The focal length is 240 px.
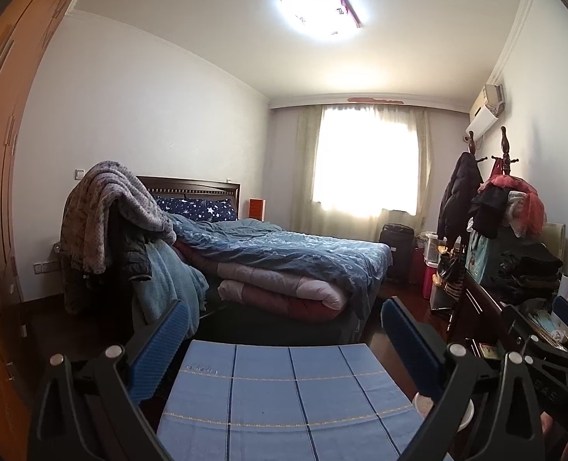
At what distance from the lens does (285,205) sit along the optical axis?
3787 millimetres

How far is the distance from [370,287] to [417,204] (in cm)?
239.3

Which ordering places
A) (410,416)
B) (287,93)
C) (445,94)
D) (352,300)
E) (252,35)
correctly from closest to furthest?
(410,416) → (352,300) → (252,35) → (445,94) → (287,93)

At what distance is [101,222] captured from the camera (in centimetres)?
54.7

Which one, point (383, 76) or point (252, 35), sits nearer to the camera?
point (252, 35)

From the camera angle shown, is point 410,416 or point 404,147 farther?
point 404,147

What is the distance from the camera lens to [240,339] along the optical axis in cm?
96.8

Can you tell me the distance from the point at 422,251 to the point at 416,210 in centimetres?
59.3

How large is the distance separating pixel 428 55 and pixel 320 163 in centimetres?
221.4

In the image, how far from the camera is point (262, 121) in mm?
3680

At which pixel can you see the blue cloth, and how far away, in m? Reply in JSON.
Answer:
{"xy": [286, 402], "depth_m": 0.457}

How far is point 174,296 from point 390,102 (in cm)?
353.9

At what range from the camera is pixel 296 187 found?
3.67m

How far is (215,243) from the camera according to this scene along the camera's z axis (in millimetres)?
1141

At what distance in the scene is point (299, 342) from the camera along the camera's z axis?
0.85 metres

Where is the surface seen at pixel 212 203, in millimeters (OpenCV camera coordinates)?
(-797, -303, 2573)

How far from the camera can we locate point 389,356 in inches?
53.39

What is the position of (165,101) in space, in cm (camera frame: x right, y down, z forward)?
(-126.7, -137.4, 204.9)
